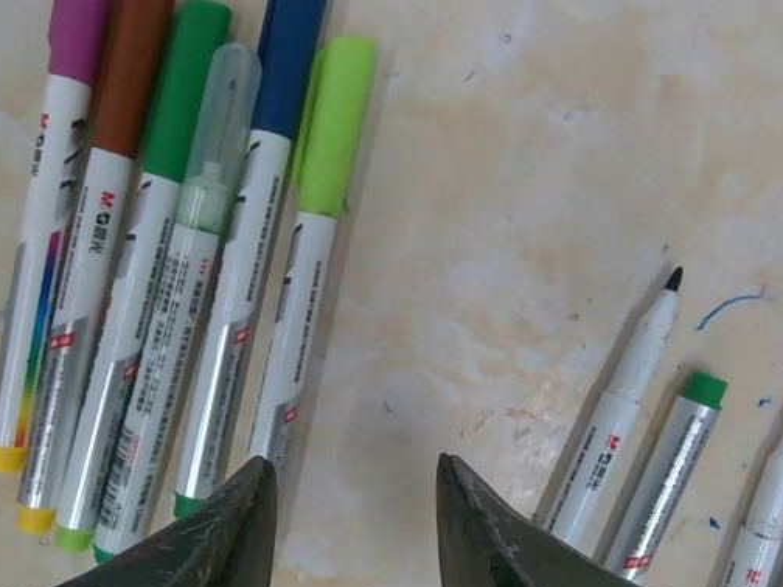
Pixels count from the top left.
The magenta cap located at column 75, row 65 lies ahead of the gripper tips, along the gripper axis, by 77 mm.
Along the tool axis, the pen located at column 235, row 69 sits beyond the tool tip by 73 mm.
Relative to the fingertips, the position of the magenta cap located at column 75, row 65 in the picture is higher.
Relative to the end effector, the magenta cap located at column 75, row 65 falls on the left.
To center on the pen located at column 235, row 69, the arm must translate left.
